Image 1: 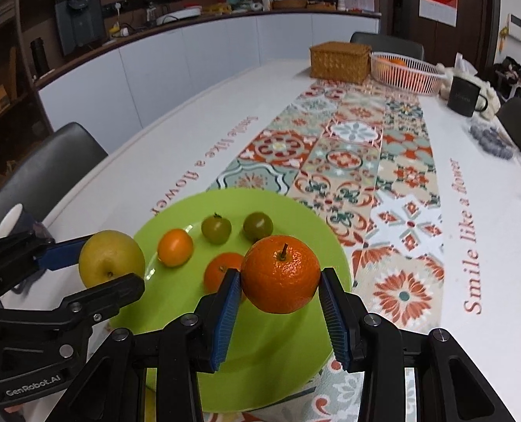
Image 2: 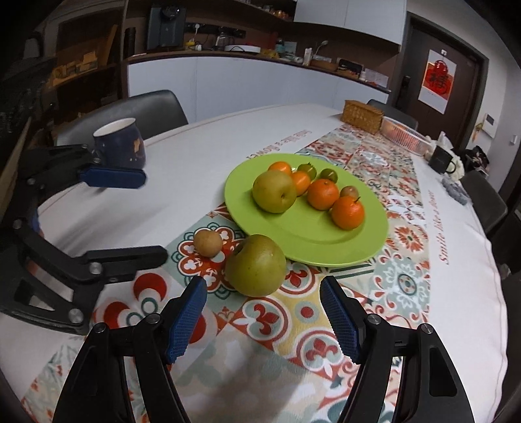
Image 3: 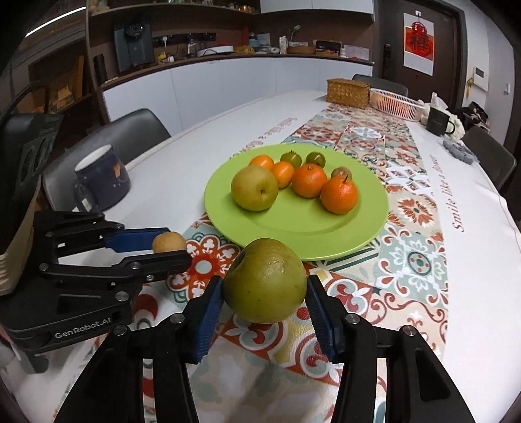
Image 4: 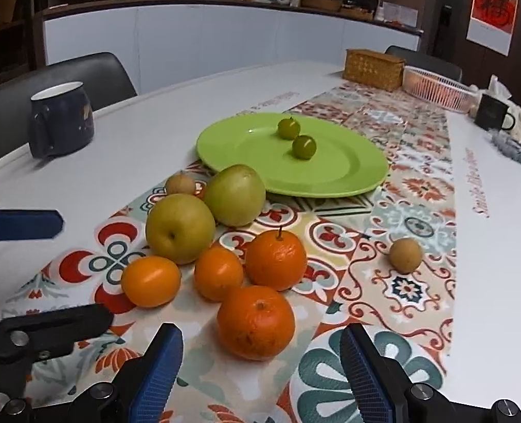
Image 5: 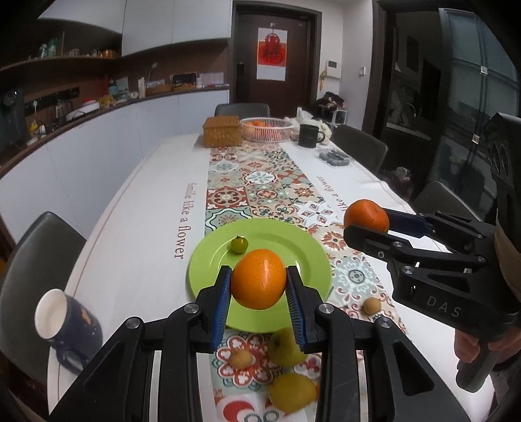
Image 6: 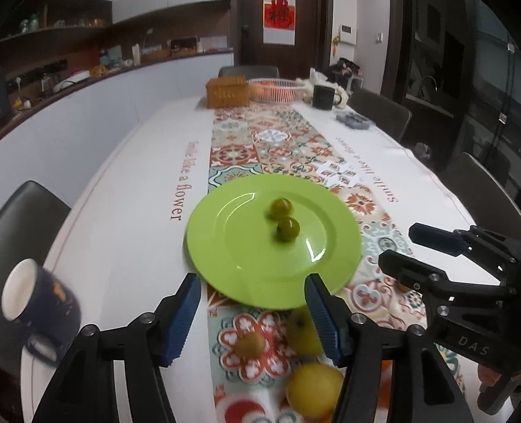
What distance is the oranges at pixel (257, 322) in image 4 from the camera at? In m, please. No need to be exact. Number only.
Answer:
0.15
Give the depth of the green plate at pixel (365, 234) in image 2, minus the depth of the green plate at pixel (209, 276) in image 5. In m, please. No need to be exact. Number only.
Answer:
-0.07
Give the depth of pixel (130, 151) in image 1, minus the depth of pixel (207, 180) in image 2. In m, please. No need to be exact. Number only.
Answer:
0.15
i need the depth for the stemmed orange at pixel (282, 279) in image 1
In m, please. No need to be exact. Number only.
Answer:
0.10
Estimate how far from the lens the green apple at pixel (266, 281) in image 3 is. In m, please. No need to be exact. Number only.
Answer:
0.09
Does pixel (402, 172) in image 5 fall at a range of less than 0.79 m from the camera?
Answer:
No
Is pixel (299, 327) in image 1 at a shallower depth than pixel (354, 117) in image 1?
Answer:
Yes
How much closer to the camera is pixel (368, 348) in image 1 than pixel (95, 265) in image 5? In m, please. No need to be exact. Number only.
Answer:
0.23
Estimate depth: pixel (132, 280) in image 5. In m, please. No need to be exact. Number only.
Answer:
0.28
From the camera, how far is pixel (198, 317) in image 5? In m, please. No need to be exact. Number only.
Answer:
0.07
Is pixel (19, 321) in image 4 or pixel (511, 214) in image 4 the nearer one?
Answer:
pixel (19, 321) in image 4
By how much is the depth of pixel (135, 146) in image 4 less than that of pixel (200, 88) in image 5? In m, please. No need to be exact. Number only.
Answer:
1.11
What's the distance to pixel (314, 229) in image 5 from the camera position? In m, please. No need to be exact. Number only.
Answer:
0.40
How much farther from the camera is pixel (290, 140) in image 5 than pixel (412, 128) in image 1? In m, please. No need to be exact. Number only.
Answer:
0.53
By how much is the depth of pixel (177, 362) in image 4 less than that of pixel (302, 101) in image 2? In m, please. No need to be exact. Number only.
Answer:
1.56
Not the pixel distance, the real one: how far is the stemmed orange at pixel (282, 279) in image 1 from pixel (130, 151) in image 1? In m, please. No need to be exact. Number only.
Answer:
0.45
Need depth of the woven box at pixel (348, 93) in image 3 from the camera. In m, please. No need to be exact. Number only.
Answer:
0.62
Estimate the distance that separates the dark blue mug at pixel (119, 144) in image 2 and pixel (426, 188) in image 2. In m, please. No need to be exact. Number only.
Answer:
0.67
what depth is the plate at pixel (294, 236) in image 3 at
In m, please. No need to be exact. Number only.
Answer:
0.19
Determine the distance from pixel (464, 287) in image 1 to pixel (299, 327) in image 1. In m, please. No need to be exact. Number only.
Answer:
0.17
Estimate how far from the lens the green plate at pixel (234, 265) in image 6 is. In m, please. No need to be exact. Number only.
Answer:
0.23
